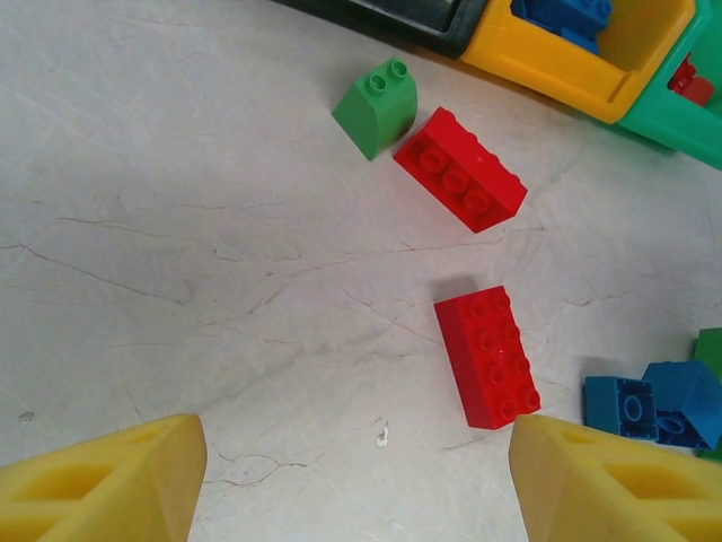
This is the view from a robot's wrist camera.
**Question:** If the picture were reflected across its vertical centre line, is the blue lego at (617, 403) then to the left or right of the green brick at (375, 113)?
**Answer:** Left.

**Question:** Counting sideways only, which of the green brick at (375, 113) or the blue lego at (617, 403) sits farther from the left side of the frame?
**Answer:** The blue lego.

